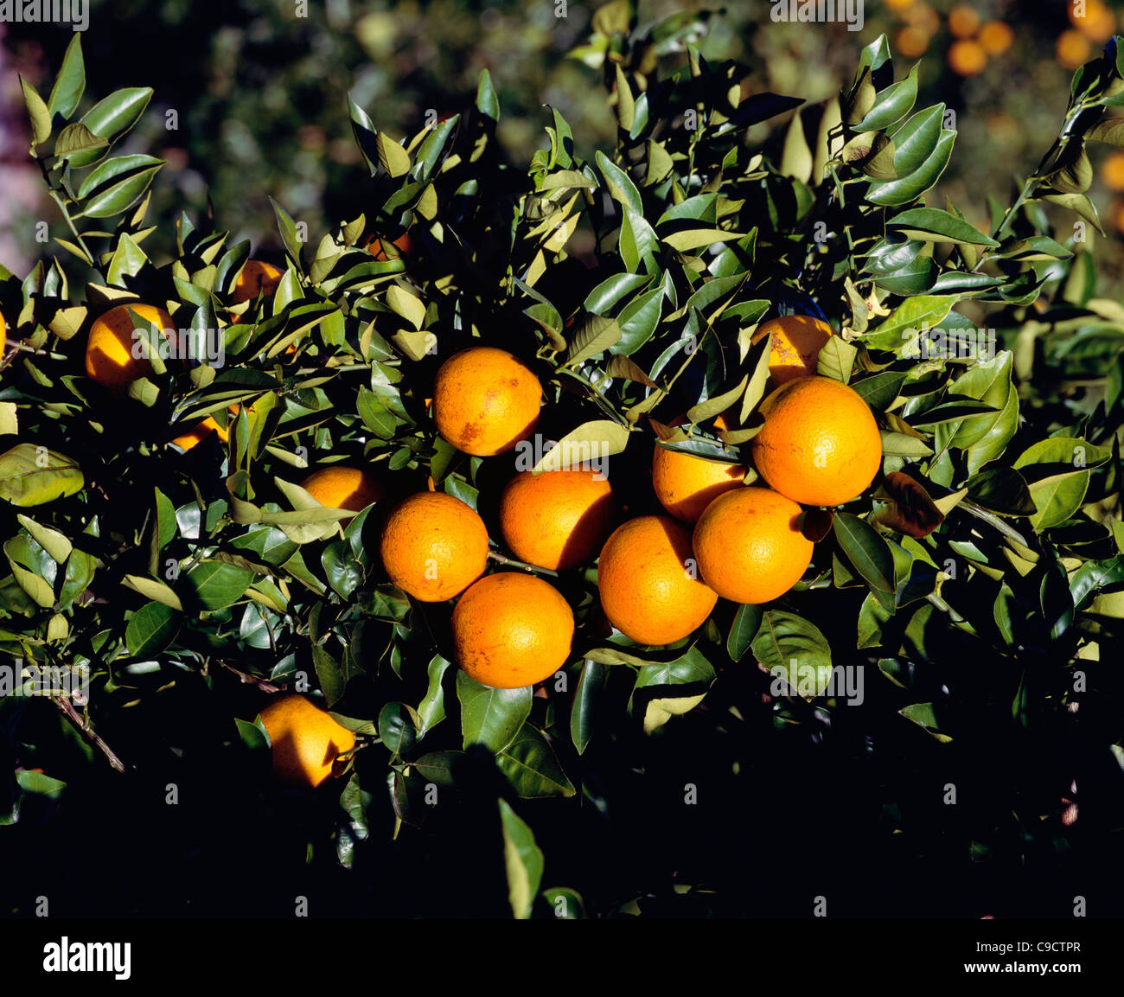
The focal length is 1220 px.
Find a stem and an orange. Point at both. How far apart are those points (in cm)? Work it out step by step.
Stem: at (73, 228), depth ≈ 87.7 cm
Orange: at (817, 442), depth ≈ 70.4 cm
Difference in the image plane ≈ 52.3 cm
Depth difference = 87.7 - 70.4 = 17.3 cm
Straight-line distance = √(difference in the image plane² + depth difference²) = √(52.3² + 17.3²) = 55.1 cm
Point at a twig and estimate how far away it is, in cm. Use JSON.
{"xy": [88, 731], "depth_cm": 80.0}
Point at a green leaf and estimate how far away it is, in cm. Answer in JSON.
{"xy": [520, 861], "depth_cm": 61.4}
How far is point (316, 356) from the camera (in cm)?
84.5
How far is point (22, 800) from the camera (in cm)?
77.9
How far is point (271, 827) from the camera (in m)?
0.800
